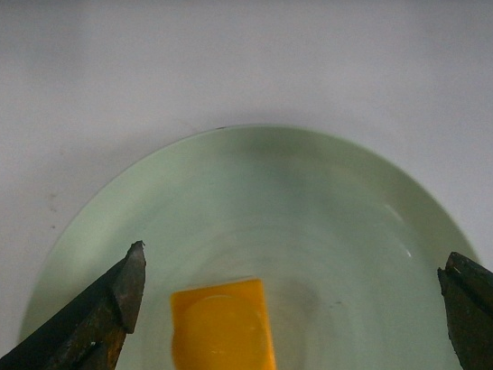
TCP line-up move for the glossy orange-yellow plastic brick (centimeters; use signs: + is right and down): -1.1, +1.0
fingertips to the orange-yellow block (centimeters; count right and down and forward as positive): -1.7, +1.1, -1.6
